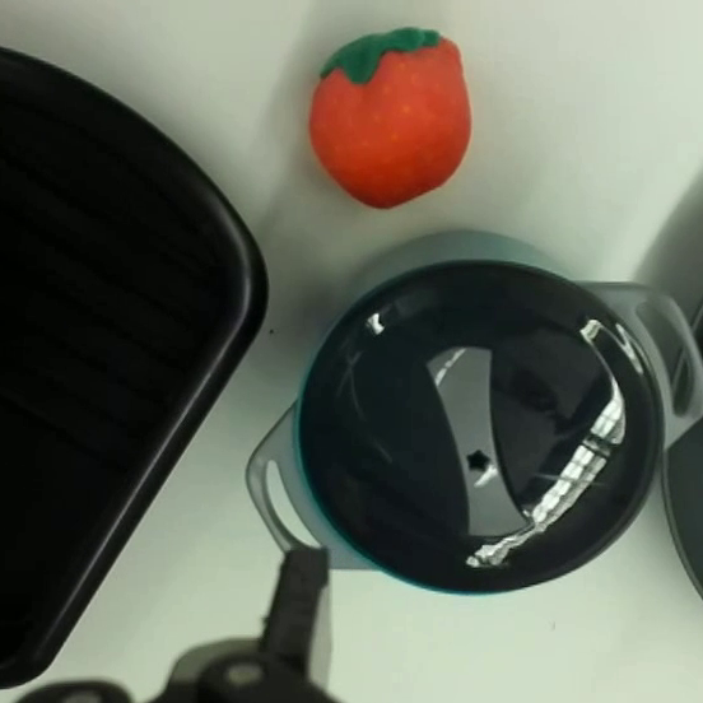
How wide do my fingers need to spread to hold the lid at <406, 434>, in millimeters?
Something like 111 mm.
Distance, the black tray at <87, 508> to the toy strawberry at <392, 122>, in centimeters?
Just about 21.1 cm.
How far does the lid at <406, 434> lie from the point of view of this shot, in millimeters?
The camera is 288 mm from the lid at <406, 434>.
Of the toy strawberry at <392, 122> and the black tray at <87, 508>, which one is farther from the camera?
The black tray is farther.
